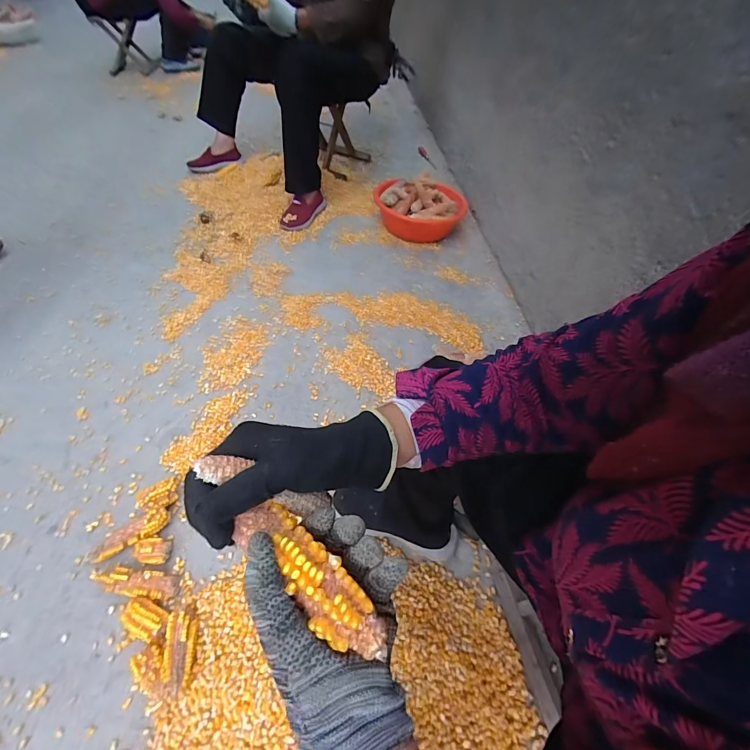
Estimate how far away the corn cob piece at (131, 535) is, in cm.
72.0
